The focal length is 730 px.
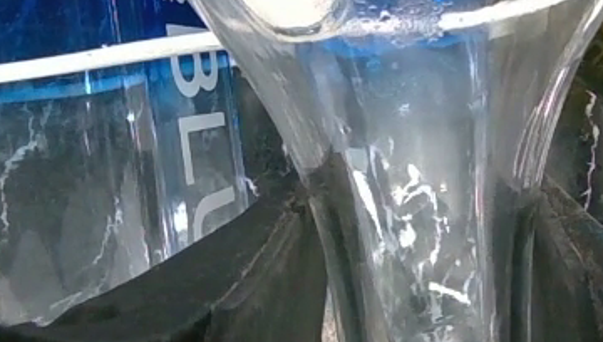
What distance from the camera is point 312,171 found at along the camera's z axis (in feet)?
0.379

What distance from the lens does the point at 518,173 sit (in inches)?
4.39

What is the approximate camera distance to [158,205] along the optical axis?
204 mm

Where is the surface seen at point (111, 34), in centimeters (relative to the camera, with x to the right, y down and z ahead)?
(-6.5, -4.8, 26.5)

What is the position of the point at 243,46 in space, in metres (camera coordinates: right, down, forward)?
(-0.008, -0.018, 0.109)

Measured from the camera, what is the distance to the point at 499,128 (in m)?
0.106

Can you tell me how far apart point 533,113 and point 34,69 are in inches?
4.31

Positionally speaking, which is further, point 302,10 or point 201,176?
point 201,176

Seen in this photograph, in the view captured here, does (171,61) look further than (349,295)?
Yes

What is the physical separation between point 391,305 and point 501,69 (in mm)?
41

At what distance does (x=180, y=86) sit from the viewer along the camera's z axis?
20.4cm

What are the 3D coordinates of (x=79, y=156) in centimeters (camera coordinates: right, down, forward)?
(-7.5, -0.6, 27.1)

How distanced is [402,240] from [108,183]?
0.590 feet

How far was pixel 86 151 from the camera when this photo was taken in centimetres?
27.1

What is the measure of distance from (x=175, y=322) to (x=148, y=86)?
135mm

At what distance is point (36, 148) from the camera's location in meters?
0.270

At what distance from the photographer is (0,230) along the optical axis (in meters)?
0.273

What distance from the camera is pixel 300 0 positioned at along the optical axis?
10.1cm

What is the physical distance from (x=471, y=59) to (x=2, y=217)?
0.704 feet

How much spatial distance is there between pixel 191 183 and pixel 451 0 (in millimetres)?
124
